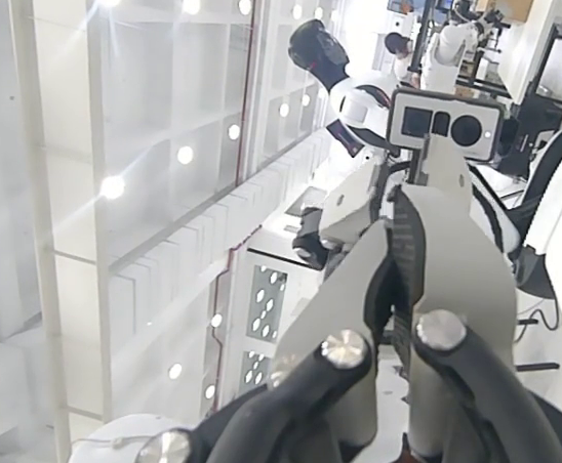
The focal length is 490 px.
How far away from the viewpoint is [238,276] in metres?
5.77

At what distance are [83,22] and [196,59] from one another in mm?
1553

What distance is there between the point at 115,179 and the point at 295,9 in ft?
9.14

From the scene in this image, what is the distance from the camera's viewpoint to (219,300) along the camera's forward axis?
5875 millimetres

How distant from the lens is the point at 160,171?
4.87 metres

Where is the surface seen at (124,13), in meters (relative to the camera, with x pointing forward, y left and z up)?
(3.962, 1.108, 1.682)

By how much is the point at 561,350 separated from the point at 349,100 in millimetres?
1518

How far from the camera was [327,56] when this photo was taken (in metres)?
1.73

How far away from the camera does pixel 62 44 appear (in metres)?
3.45

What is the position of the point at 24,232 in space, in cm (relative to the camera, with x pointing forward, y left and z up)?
(407.5, 181.7, -0.2)

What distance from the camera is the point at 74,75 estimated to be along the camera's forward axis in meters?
3.51

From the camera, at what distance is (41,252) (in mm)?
3997

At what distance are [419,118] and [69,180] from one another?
3.86 metres

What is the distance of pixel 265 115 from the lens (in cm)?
565.8

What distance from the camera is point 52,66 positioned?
3522mm

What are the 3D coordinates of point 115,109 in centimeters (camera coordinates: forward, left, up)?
(419.5, 123.6, 99.7)

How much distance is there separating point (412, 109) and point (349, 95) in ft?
4.77
